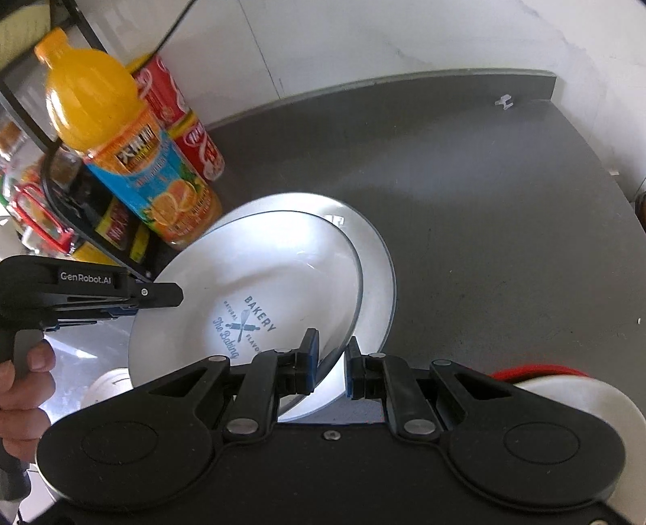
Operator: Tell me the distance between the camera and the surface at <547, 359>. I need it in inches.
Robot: 7.5 inches.
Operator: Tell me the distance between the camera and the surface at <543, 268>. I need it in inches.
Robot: 8.9 inches.
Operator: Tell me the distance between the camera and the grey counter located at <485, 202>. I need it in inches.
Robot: 10.8 inches.
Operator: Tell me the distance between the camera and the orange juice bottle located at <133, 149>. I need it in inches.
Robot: 8.4 inches.
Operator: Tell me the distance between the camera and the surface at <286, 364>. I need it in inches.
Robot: 3.9 inches.
